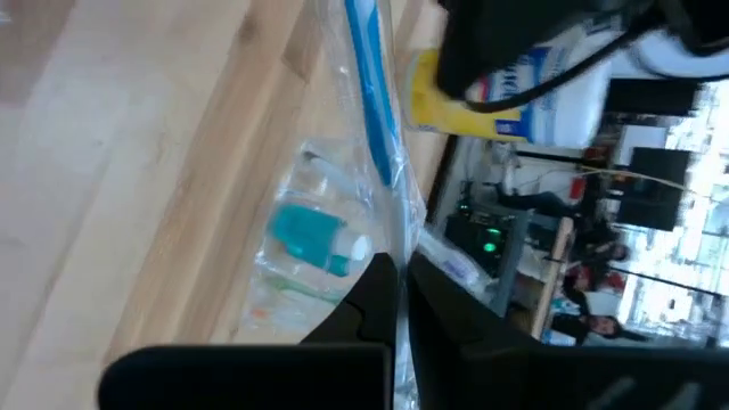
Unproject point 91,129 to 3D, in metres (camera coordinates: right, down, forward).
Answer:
(-0.156, -0.044, 0.209)

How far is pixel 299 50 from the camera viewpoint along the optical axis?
0.319 meters

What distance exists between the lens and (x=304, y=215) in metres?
0.323

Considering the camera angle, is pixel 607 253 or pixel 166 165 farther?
pixel 607 253

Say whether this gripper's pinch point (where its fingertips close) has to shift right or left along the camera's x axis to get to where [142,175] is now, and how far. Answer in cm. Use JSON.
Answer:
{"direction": "left", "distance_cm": 15.4}

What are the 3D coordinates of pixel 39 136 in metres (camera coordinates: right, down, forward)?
(-0.170, -0.036, 0.191)

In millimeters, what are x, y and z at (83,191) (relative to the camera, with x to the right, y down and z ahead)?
(-163, -8, 212)

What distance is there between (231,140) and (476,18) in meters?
0.221

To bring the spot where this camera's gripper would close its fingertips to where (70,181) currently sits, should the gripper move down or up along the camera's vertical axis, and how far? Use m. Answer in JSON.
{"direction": "up", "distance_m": 0.032}

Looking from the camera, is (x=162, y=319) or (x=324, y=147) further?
(x=324, y=147)

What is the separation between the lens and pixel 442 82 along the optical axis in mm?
115

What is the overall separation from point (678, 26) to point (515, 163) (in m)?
4.099

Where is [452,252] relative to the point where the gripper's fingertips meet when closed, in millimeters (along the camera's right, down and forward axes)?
(65, 21, 207)

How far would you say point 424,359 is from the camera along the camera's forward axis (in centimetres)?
7.9

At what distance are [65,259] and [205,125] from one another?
0.118 metres

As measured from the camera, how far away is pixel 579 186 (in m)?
3.439

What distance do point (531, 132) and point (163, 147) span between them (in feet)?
1.150

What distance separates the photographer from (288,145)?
1.096 feet

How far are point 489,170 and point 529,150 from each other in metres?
0.612

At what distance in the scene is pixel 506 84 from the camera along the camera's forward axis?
389 mm

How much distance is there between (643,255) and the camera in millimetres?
3306

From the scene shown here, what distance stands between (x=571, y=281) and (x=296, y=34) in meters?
3.344

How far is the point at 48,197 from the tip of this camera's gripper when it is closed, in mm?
205

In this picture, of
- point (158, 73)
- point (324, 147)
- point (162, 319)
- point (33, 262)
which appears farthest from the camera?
point (324, 147)

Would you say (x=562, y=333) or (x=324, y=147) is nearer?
(x=324, y=147)

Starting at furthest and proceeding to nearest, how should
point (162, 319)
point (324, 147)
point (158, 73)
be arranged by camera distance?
point (324, 147)
point (162, 319)
point (158, 73)

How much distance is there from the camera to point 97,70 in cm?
20.5
